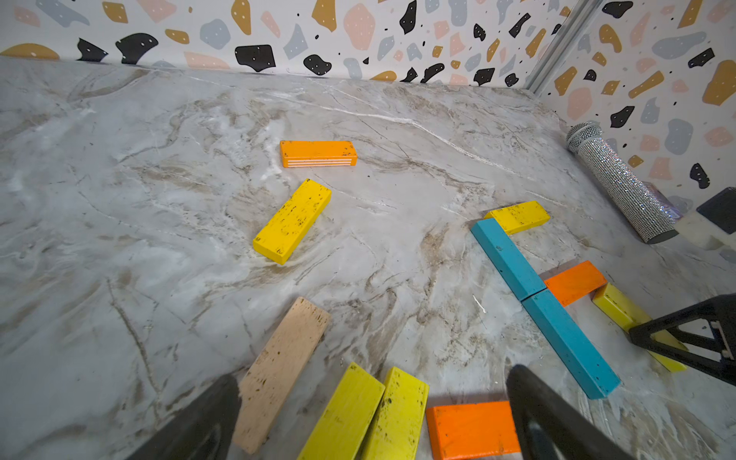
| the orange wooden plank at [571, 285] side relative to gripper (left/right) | Right. |
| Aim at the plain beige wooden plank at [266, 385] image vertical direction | Down. |
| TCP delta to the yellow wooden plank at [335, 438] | Left by 17 millimeters / down by 84 millimeters / forward by 27 millimeters. |
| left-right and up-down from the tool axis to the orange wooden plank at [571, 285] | Right by 222 millimeters / down by 77 millimeters. |
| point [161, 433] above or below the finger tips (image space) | Below. |
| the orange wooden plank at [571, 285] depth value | 275 millimeters. |
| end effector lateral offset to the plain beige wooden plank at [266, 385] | Left by 61 millimeters. |
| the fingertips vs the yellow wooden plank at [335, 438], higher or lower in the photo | Higher. |
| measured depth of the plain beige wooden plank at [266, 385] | 164 millimeters. |
